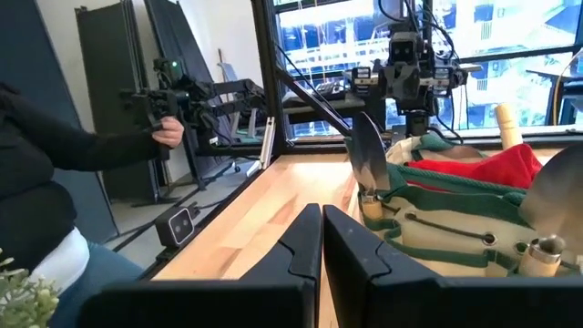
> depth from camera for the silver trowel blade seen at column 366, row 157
10.5 in
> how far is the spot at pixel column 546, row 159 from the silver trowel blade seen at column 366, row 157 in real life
20.4 in
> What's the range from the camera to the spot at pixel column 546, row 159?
22.4 in
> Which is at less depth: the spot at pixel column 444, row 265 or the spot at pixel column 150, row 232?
the spot at pixel column 444, row 265
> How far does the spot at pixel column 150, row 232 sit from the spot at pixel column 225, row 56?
84.5 in
